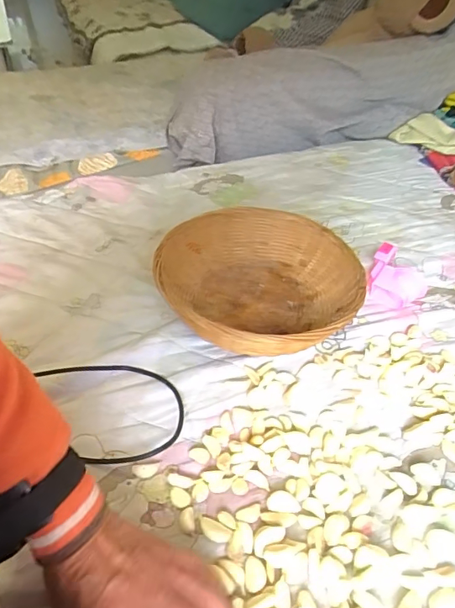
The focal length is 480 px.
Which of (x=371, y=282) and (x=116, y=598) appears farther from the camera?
(x=371, y=282)

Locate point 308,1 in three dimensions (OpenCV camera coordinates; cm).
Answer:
(27.7, -103.3, 166.0)

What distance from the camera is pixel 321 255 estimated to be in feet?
2.13

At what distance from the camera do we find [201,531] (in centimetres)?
40.3

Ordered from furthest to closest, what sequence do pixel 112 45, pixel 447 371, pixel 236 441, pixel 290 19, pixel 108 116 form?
1. pixel 112 45
2. pixel 290 19
3. pixel 108 116
4. pixel 447 371
5. pixel 236 441

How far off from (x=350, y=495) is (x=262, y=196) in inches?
21.35

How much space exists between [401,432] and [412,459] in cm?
3.3

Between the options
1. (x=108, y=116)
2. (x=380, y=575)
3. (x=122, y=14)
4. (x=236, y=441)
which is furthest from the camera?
(x=122, y=14)

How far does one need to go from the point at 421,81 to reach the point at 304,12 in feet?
2.49

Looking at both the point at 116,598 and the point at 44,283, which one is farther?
the point at 44,283

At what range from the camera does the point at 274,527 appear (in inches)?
15.77

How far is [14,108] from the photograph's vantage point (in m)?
1.25

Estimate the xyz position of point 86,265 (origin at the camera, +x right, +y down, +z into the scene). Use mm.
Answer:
(-203, -55, 686)

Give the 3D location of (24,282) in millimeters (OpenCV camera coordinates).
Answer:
(-279, -29, 654)

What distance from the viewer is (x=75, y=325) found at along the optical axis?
1.916 feet

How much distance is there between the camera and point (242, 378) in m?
0.53

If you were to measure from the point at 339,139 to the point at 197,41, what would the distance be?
1.03 meters

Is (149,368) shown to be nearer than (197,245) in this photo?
Yes

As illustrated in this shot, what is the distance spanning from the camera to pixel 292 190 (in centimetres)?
83.6

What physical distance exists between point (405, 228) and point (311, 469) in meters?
0.45

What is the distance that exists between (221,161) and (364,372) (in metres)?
0.58

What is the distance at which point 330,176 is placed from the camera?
0.88 metres

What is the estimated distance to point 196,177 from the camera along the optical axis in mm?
899
